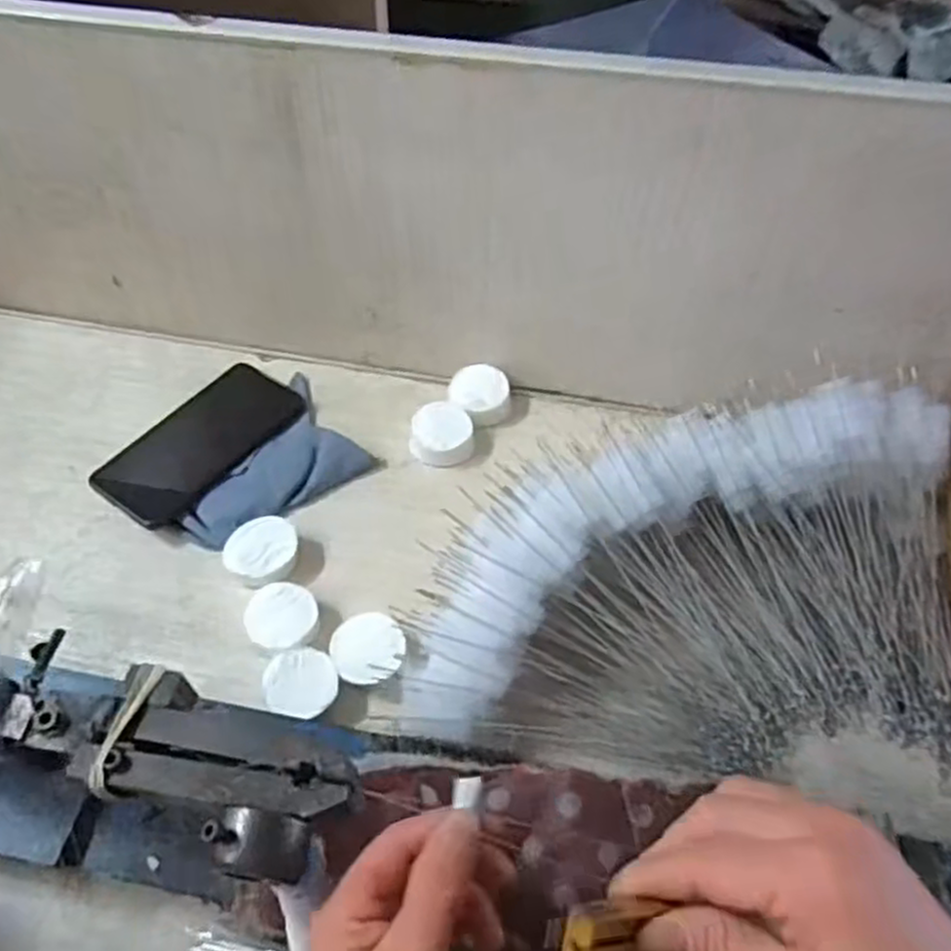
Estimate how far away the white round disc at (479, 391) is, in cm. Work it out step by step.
Edges: (447, 395), (512, 395)
True span ≈ 5.3 cm
Span in pixels = 512 - 447 = 65 px
Focal length ≈ 760 px
Depth = focal length · true span / span in pixels = 760 · 5.3 / 65 = 62.0 cm
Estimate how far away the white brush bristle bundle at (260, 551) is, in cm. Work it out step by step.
Edges: (222, 551), (298, 551)
True span ≈ 5.4 cm
Span in pixels = 298 - 222 = 76 px
Depth = focal length · true span / span in pixels = 760 · 5.4 / 76 = 54.0 cm
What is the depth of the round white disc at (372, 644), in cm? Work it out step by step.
Edges: (328, 649), (407, 649)
True span ≈ 5.1 cm
Span in pixels = 407 - 328 = 79 px
Depth = focal length · true span / span in pixels = 760 · 5.1 / 79 = 49.1 cm
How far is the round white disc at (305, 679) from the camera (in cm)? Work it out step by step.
Edges: (261, 683), (340, 683)
True span ≈ 5.1 cm
Span in pixels = 340 - 261 = 79 px
Depth = focal length · true span / span in pixels = 760 · 5.1 / 79 = 49.1 cm
